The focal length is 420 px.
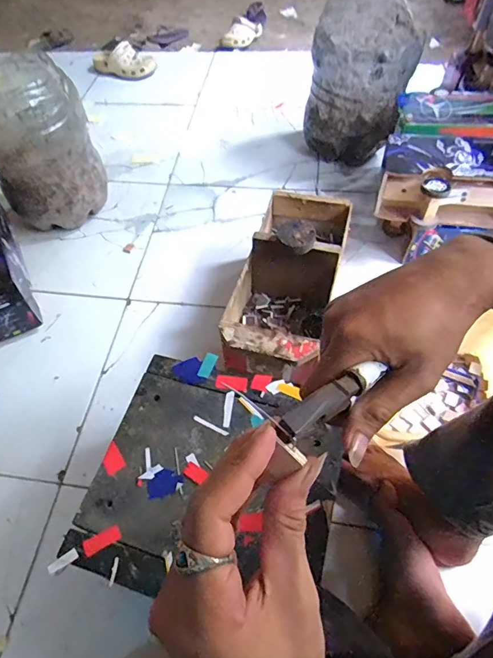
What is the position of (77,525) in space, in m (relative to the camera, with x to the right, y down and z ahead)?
(-0.191, 0.221, 0.469)

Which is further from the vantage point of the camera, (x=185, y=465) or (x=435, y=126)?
(x=435, y=126)

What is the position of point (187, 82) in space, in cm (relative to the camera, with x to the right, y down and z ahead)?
(-19.8, -81.4, 140.0)

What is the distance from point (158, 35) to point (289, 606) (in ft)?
6.783

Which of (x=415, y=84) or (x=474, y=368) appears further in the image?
(x=415, y=84)

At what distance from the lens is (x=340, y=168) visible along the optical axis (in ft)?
3.743

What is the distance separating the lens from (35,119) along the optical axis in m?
0.810

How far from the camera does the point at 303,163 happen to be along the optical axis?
1.171 meters

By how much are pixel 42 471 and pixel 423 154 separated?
90.8 cm

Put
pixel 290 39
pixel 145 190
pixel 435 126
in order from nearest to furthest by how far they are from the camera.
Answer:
pixel 435 126, pixel 145 190, pixel 290 39

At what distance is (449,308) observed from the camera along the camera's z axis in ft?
0.863

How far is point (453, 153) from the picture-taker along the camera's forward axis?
2.753ft

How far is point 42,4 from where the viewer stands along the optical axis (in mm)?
2198

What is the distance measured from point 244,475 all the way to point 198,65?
162.6 centimetres

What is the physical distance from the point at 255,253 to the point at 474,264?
0.508 meters

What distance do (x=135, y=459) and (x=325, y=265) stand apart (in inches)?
17.20

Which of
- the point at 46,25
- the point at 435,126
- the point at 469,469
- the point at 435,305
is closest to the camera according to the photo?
the point at 435,305

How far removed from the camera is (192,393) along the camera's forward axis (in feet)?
1.859

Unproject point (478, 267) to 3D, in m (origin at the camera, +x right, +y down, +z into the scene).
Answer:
(0.144, -0.038, 0.271)

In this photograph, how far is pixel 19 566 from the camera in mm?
620

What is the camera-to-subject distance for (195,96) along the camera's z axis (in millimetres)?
1355

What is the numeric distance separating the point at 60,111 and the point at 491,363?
96.1cm

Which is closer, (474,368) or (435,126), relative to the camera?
(474,368)
